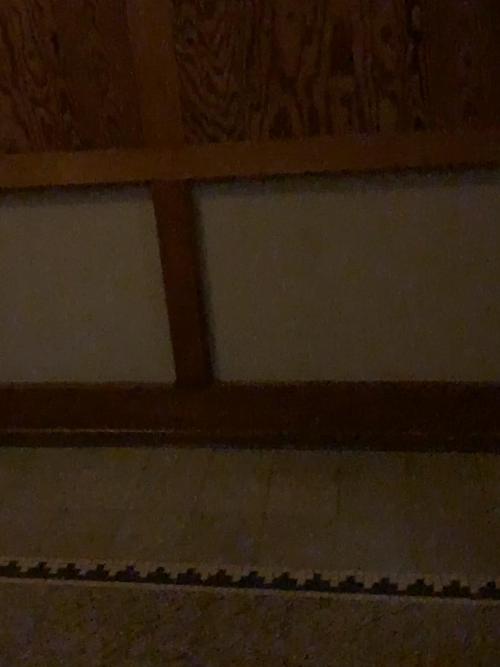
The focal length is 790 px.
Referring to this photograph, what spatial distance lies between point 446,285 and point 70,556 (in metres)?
1.28

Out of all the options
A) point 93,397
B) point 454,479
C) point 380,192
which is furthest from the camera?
point 93,397

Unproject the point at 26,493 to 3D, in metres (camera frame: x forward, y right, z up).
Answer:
(2.42, -0.68, -0.48)

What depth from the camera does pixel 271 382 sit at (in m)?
2.50

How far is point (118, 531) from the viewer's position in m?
2.23

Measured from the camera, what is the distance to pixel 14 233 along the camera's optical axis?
241cm

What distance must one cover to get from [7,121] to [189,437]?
1126 millimetres

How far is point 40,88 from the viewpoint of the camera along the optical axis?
2.17 metres

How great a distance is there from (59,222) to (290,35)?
2.90ft

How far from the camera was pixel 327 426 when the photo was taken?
8.18 feet

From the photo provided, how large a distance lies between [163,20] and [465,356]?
1283mm

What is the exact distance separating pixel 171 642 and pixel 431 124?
4.69 ft

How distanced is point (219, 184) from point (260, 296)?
0.37 metres

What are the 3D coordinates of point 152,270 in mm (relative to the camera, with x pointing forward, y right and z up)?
(2394, -295, 191)

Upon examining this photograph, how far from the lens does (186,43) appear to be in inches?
81.1

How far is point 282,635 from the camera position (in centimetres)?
187

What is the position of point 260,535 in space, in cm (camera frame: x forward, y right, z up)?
(218, 3, -54)

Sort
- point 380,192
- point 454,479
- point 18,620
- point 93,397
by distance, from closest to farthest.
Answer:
point 18,620 → point 380,192 → point 454,479 → point 93,397

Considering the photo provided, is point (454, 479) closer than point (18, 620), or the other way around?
point (18, 620)

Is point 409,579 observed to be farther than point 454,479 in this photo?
No

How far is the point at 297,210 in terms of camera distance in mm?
2252

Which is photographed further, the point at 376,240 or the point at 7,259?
the point at 7,259

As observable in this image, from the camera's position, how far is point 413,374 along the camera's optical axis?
242 cm
